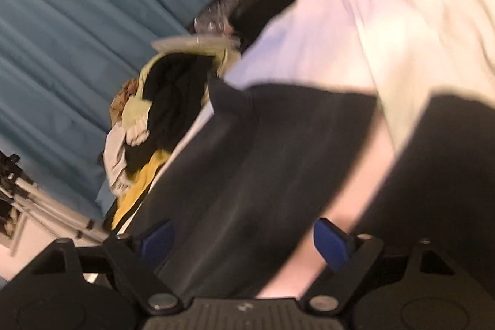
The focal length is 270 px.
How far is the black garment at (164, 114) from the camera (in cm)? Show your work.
Actual span ≈ 42.6 cm
Endpoints: (146, 163), (188, 53)
Span in the image = √((188 - 146)² + (163 - 53)²) = 118 px
Distance = focal length · actual span / span in the image = 270 · 42.6 / 118 = 97.5 cm
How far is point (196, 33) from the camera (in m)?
1.189
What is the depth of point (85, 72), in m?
1.124
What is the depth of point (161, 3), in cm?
116.6
